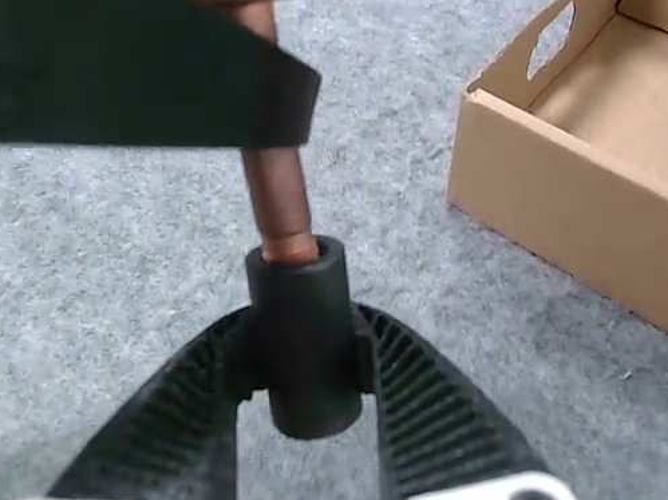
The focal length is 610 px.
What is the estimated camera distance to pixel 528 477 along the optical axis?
83 millimetres

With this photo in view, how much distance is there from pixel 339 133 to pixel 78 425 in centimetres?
16.4

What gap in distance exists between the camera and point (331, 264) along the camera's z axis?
114mm

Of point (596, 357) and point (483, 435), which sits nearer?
point (483, 435)

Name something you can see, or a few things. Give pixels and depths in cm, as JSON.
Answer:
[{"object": "bolt", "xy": [268, 181], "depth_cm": 10.9}, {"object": "sleeve", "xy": [304, 294], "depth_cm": 11.2}]

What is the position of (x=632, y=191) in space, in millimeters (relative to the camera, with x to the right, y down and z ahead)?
(98, -19, 197)

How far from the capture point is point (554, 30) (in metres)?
0.31

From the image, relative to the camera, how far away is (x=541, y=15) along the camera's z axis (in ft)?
0.79

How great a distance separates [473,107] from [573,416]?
11.5 cm

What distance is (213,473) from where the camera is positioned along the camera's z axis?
87 mm

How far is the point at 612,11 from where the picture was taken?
0.31 m

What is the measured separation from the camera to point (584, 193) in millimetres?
212

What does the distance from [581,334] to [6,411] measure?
0.706 ft

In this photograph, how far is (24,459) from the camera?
0.720ft

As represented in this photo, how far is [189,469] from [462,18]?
296 millimetres

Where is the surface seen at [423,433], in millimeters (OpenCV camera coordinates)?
(14, 28, 93)

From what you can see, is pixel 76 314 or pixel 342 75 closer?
pixel 76 314

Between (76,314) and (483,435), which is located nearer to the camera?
(483,435)
